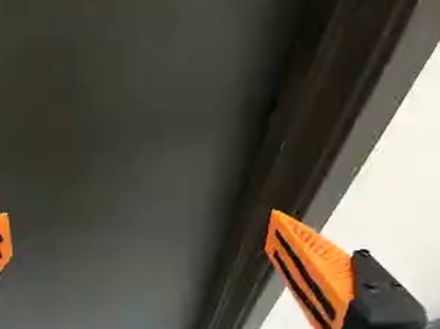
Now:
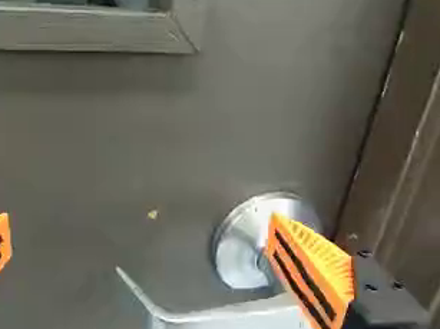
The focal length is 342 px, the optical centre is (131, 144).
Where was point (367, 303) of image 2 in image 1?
on the gripper
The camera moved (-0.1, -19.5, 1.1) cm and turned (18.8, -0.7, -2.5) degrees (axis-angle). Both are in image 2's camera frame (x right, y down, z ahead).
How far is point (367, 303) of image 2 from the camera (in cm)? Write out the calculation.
In image 1: it moves with the camera, so can't triangulate
Estimated depth: about 11.4 cm
